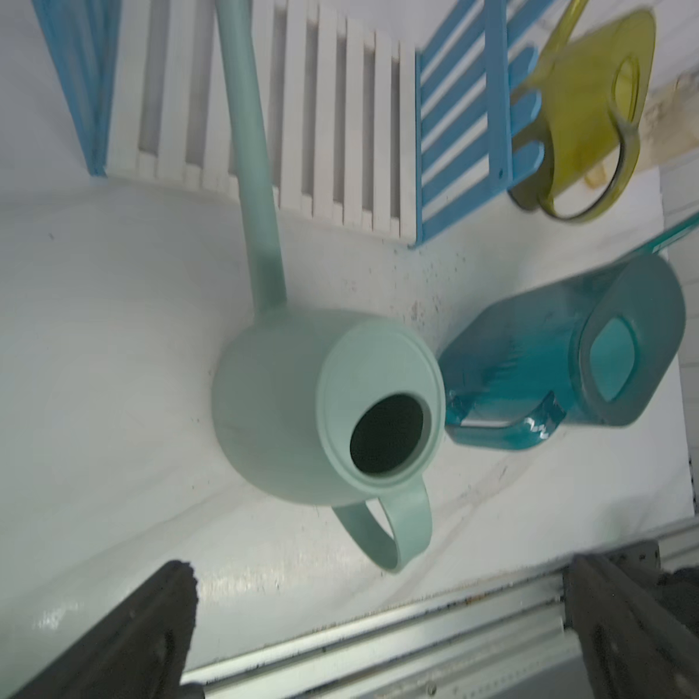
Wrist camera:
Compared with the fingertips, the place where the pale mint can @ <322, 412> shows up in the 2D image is higher.
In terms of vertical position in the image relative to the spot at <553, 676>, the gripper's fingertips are further up.
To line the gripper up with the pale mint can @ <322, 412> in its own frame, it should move 2.0 centimetres left and 2.3 centimetres down.
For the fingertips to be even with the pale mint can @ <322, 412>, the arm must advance 9.3 centimetres.
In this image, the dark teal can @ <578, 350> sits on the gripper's right.
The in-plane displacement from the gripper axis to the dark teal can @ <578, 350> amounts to 15.1 centimetres right and 3.8 centimetres down.
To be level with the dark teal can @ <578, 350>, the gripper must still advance 18.3 centimetres.
